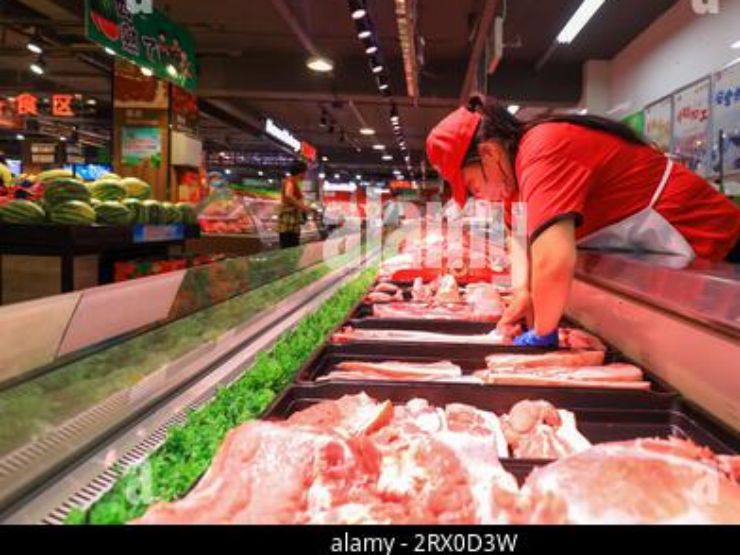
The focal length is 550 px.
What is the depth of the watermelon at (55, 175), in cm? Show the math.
Endpoints: (35, 178), (72, 171)
Real span ≈ 28.6 cm
Apparent span = √((72 - 35)² + (178 - 171)²) = 38 px
Distance = focal length · real span / apparent span = 550 · 28.6 / 38 = 413.9 cm
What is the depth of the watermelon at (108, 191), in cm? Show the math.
Endpoints: (90, 190), (125, 190)
Real span ≈ 29.3 cm
Apparent span = 125 - 90 = 35 px
Distance = focal length · real span / apparent span = 550 · 29.3 / 35 = 460.4 cm
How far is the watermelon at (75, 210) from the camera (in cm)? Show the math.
Endpoints: (49, 212), (95, 212)
Real span ≈ 31.4 cm
Apparent span = 95 - 49 = 46 px
Distance = focal length · real span / apparent span = 550 · 31.4 / 46 = 375.4 cm
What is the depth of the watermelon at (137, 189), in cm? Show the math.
Endpoints: (123, 187), (151, 188)
Real span ≈ 24.6 cm
Apparent span = √((151 - 123)² + (188 - 187)²) = 28 px
Distance = focal length · real span / apparent span = 550 · 24.6 / 28 = 483.2 cm
